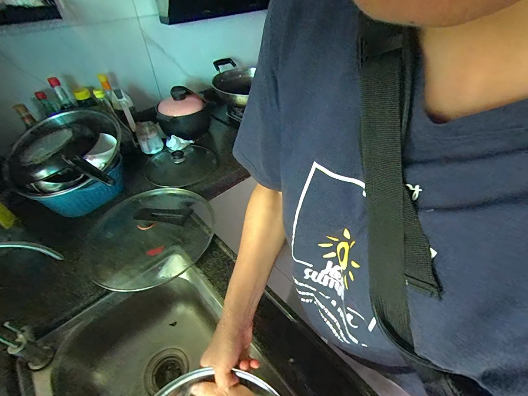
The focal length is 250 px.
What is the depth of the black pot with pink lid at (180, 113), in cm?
106.1
